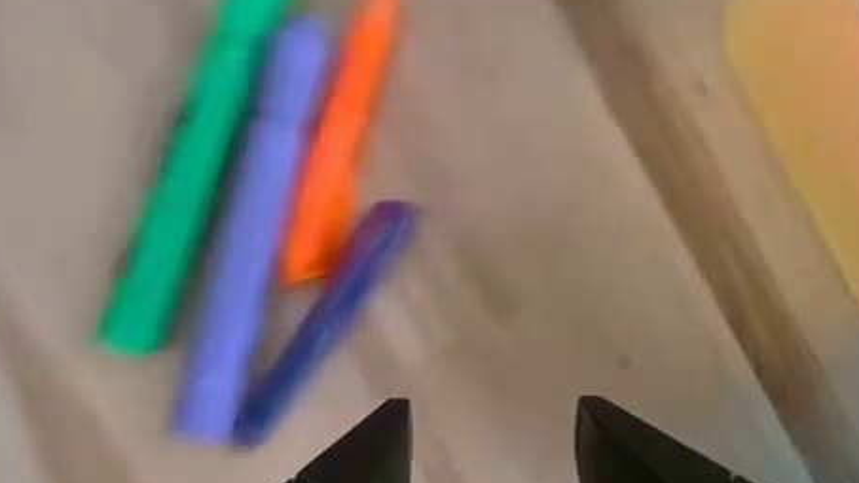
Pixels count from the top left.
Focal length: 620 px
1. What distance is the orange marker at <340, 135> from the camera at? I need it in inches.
6.6 in from the camera.
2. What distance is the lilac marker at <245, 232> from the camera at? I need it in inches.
6.6 in from the camera.
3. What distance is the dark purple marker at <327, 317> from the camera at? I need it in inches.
6.9 in from the camera.
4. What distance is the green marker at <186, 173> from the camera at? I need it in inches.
6.5 in from the camera.
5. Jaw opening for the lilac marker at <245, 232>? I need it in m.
Roughly 0.019 m.
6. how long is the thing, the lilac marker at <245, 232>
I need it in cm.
close to 12.0 cm
